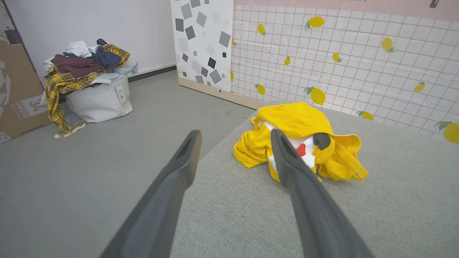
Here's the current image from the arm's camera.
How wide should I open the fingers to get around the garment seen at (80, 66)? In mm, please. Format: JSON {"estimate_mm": 103}
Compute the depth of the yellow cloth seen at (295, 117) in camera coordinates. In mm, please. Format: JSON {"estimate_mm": 281}
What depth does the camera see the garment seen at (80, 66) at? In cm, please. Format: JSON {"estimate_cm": 88.0}
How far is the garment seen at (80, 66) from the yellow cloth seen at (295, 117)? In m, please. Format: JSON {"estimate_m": 1.083}
